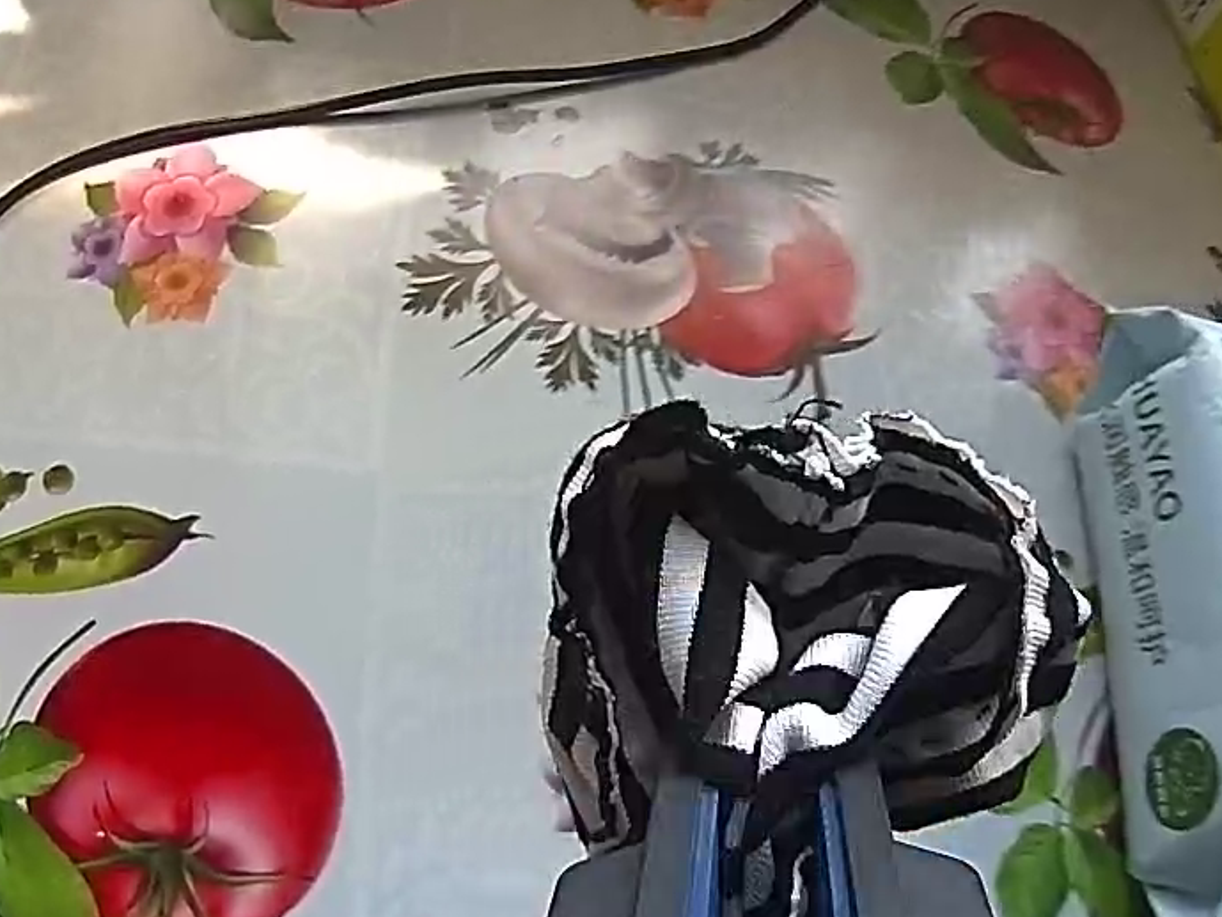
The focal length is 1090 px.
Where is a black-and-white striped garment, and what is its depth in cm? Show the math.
Location: (784, 600)
Opposite edges: (577, 460), (941, 821)
Apparent size = √((941 − 577)² + (821 − 460)²) = 513 px
Physical size ≈ 6.0 cm
Distance from the camera = focal length × physical size ÷ apparent size = 1090 × 6.0 ÷ 513 = 12.7 cm
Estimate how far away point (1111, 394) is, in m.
0.28
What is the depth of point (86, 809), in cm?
18.4
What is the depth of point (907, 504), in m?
0.12
